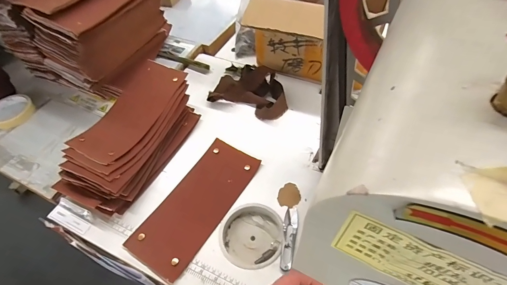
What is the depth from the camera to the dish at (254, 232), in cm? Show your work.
Edge pixels: (251, 203), (251, 269)
True size across the view ≈ 11.3 cm
Apparent size = 269 - 203 = 66 px
Focal length ≈ 290 px
Distance from the camera = focal length × true size / apparent size = 290 × 11.3 / 66 = 49.7 cm
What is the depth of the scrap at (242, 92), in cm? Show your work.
Edge pixels: (217, 83), (288, 108)
True size across the view ≈ 17.0 cm
Apparent size = √((288 - 217)² + (108 - 83)²) = 75 px
Distance from the camera = focal length × true size / apparent size = 290 × 17.0 / 75 = 65.7 cm
